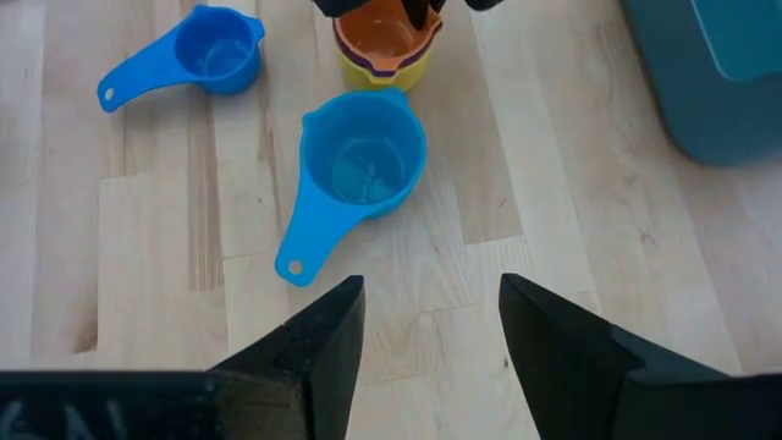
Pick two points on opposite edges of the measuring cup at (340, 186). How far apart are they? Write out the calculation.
Physical size ≈ 7.0 cm
Edges: (300, 178), (404, 199)
Apparent size = sqrt((404 - 300)^2 + (199 - 178)^2) = 106 px
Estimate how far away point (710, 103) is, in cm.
27.8
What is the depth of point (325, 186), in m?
0.290
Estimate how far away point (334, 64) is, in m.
0.342
